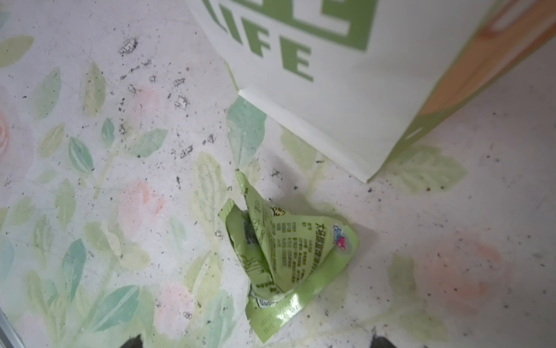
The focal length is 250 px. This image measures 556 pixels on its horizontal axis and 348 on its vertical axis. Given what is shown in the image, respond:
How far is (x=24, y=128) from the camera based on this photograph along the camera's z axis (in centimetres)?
22.0

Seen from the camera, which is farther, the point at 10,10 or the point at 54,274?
the point at 10,10

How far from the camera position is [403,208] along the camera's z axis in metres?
0.165

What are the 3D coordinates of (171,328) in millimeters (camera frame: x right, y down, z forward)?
(-80, 108, 172)

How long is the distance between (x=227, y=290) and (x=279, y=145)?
10.3 centimetres

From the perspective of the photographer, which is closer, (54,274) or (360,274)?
(360,274)

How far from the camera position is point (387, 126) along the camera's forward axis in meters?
0.089

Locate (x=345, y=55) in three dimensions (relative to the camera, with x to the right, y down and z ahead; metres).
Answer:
(0.016, -0.026, 0.068)

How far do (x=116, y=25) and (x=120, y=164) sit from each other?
0.112 metres

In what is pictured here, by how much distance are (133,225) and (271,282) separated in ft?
0.430

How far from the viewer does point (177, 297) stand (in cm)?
17.5

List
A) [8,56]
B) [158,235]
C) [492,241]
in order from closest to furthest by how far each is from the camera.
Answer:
[492,241] → [158,235] → [8,56]

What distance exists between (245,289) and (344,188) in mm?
93

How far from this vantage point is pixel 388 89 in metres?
0.072

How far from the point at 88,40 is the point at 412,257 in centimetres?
30.0

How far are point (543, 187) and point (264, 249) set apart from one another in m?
0.161

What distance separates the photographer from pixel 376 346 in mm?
83

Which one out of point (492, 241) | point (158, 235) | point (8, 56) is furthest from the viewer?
point (8, 56)

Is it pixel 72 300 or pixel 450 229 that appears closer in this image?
pixel 450 229

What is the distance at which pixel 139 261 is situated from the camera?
0.602 feet

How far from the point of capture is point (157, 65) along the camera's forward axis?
208 millimetres

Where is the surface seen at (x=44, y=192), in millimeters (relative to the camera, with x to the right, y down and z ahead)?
(-206, 15, 206)

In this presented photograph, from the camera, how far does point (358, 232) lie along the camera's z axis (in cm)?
16.6
